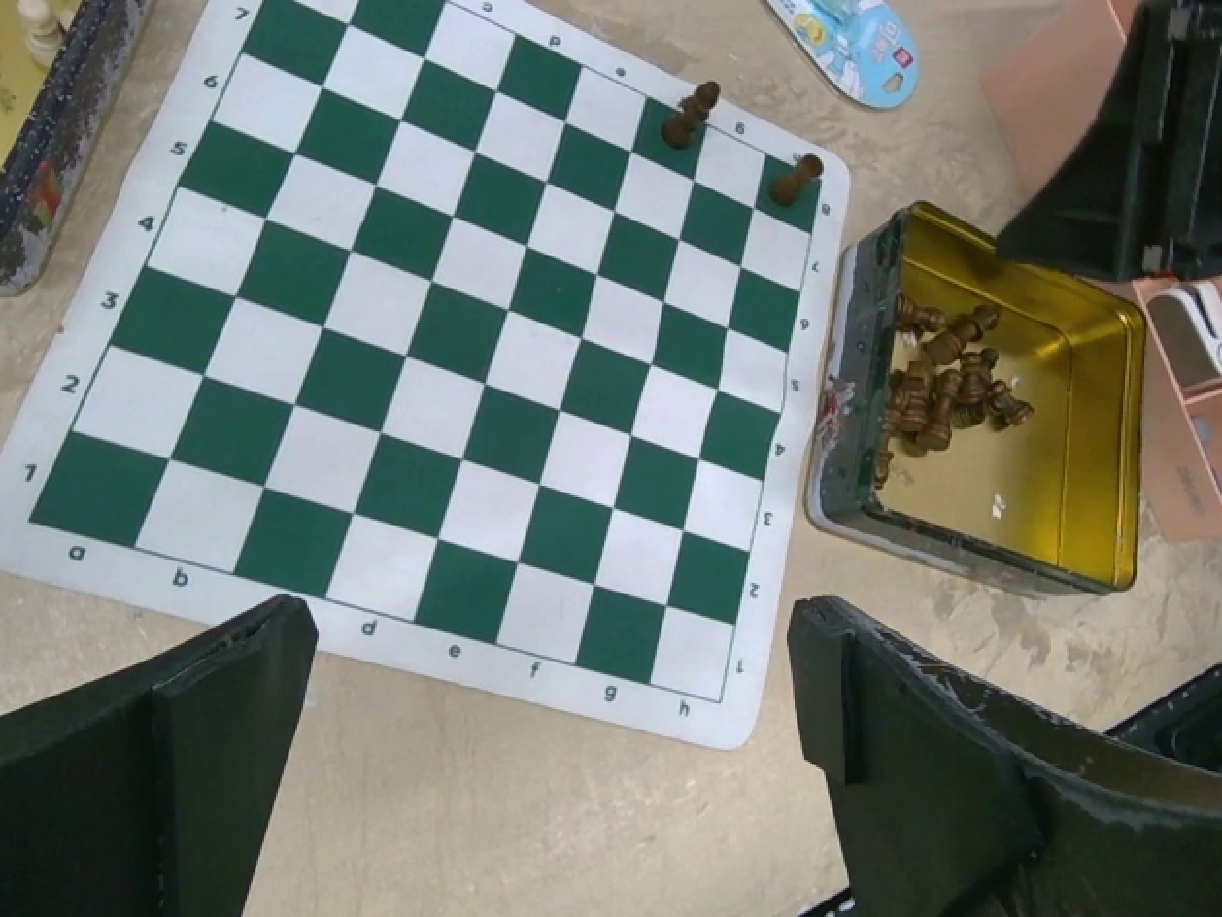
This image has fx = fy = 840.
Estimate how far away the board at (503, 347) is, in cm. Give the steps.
Physical span ≈ 33.5 cm
Edge pixels: (98, 247), (811, 423)
Apparent span = √((811 - 98)² + (423 - 247)²) = 734 px
Distance from the camera = focal length × physical span / apparent span = 840 × 33.5 / 734 = 38.3 cm
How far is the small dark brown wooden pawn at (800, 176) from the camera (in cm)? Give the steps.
Physical span ≈ 3.2 cm
Edge pixels: (775, 202), (819, 158)
Apparent span = √((819 - 775)² + (202 - 158)²) = 62 px
Distance from the camera = focal length × physical span / apparent span = 840 × 3.2 / 62 = 43.4 cm
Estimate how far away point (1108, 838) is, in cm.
6.1
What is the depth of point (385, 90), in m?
0.390
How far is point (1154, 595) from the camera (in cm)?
50.9
